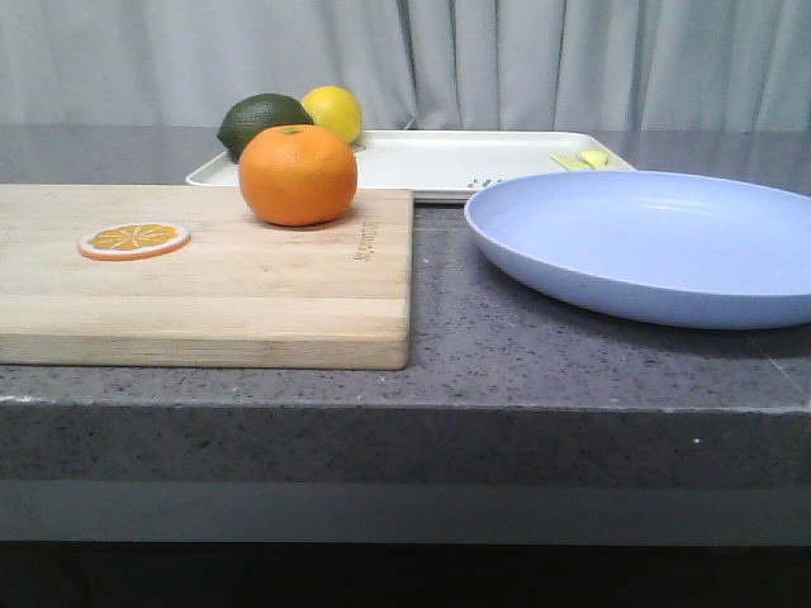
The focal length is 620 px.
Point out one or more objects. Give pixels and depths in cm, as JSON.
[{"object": "orange fruit", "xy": [292, 175], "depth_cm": 36.2}, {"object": "yellow plastic spoon", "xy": [594, 158], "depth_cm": 60.2}, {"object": "dark green lime", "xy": [251, 115], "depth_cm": 58.4}, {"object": "yellow lemon", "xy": [331, 108], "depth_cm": 63.9}, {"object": "grey curtain", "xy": [408, 65], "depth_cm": 79.8}]
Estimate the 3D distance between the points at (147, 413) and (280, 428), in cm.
5.2
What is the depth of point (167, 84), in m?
0.831
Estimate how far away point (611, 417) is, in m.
0.242
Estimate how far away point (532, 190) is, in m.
0.445
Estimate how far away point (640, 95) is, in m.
0.832
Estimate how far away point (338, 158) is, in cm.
37.6
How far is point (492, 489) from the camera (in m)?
0.282
